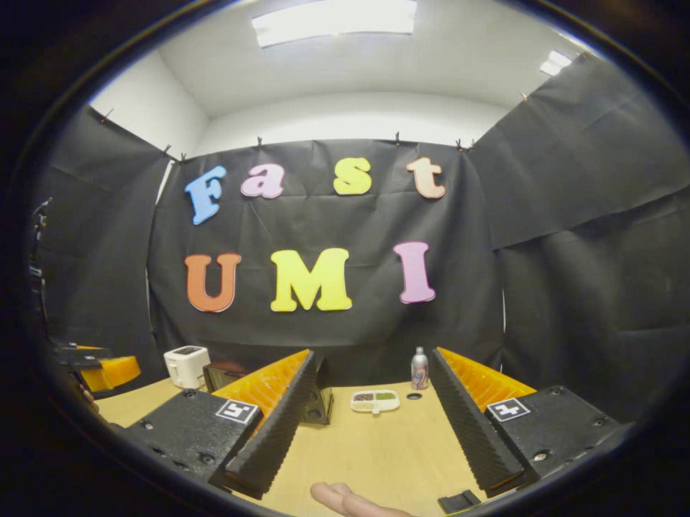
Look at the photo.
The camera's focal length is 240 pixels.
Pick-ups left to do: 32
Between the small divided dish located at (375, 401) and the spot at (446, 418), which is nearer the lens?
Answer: spot at (446, 418)
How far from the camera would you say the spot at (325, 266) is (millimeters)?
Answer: 997
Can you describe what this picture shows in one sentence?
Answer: A fisheye view shows a black and orange gripper over a light wooden table holding a few small items, with colourful letters on a black curtain behind it.
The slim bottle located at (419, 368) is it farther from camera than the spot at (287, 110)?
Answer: No.
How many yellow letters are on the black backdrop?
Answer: There are two yellow letters on the backdrop.
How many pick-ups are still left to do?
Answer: 32 pick-ups
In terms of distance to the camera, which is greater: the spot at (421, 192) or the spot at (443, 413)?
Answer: spot at (421, 192)
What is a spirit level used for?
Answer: A spirit level is used to check whether a surface is perfectly horizontal or vertical.
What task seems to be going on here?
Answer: A gripper with open jaws seems to be getting ready to handle items on a table.
